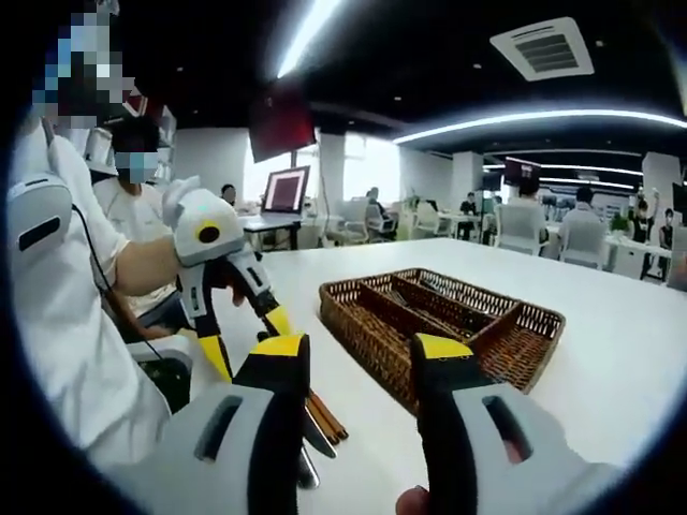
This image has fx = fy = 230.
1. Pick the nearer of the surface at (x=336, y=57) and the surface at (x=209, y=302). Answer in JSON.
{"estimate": "surface at (x=209, y=302)"}
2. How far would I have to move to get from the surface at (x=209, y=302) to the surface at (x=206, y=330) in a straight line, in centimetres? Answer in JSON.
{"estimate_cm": 3.4}
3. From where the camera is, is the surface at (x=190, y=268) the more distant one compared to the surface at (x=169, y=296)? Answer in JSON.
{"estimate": false}
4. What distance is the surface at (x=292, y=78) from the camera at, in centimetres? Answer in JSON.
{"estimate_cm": 74.4}
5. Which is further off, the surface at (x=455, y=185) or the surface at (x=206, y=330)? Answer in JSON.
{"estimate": "surface at (x=455, y=185)"}
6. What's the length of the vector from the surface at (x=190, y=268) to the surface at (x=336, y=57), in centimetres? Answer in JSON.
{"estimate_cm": 315.9}
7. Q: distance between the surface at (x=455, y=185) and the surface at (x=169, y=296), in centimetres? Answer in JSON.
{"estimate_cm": 587.4}
